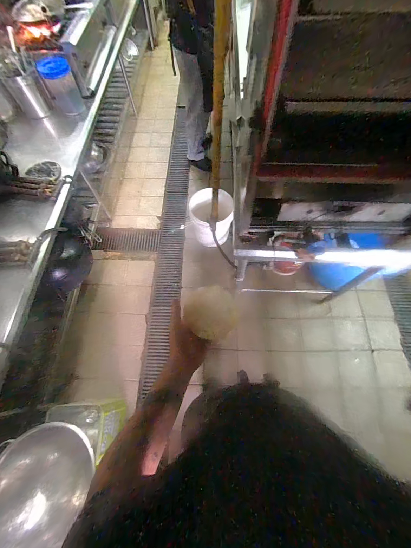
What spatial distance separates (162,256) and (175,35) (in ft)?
4.954

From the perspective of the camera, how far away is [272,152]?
0.788m

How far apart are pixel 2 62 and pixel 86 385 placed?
2.127 m

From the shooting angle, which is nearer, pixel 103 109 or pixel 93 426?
pixel 93 426

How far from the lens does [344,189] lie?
0.819m

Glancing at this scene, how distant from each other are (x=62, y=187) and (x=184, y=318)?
1070mm

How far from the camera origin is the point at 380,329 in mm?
1549

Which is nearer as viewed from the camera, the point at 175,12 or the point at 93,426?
the point at 93,426

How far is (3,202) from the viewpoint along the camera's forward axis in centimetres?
127.3

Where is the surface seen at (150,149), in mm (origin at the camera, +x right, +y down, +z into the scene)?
(-602, -1368, 2528)

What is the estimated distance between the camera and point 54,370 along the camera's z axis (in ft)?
4.564

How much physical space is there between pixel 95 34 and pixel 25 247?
1.775 meters

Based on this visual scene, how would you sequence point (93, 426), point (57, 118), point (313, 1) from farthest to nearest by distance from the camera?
point (57, 118), point (93, 426), point (313, 1)

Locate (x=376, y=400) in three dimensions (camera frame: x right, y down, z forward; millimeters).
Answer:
(1152, 851, 1556)

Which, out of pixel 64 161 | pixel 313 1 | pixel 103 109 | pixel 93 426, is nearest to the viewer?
pixel 313 1

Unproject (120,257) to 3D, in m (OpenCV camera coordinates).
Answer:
(-0.708, -0.136, 1.918)

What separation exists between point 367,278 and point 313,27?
1.171 meters

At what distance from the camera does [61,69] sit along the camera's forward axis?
1.561 metres

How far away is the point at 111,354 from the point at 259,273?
4.149ft

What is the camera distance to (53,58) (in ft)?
4.975

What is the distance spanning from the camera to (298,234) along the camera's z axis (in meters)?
0.891

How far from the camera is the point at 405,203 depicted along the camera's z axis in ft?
2.648

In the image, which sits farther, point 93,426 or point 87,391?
point 87,391
